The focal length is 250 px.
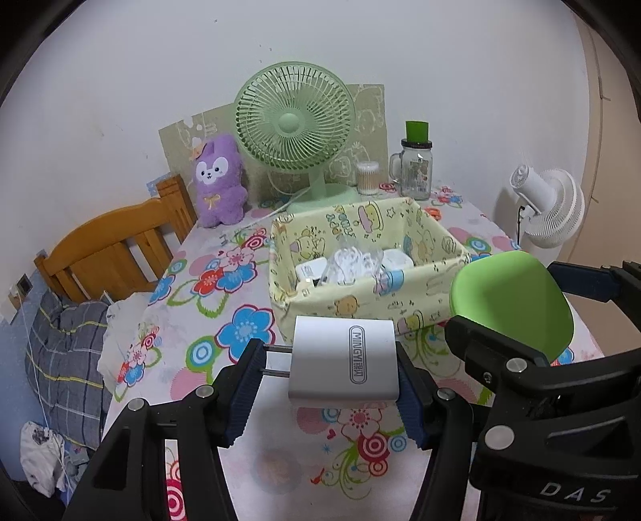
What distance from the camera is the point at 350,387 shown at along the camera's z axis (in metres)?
0.090

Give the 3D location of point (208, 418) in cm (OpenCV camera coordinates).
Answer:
(-3.7, 4.5, 6.5)

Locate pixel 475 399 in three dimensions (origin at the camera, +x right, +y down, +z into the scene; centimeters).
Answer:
(15.4, 12.1, 19.3)

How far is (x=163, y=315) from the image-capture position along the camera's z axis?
1.125ft

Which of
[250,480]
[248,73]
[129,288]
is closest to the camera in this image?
[250,480]

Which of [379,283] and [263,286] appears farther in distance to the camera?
[263,286]

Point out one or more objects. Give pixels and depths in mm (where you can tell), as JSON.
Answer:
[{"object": "yellow cartoon-print fabric box", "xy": [360, 296], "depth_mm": 204}, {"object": "green case", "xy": [515, 302]}, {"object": "silver charger plug", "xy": [346, 362], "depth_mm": 97}]

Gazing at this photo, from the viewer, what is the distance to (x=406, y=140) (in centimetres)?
46.2

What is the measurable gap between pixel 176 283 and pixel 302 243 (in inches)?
10.29

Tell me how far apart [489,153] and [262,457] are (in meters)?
0.926

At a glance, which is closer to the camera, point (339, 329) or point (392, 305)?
point (339, 329)

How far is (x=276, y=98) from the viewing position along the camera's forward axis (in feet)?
1.034

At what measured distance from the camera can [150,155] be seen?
0.491 meters

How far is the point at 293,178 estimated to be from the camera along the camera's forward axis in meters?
0.606

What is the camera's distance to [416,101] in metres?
0.493

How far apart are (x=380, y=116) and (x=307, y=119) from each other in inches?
11.91

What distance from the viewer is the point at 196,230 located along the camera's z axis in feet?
1.857

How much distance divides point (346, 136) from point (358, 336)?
390 millimetres
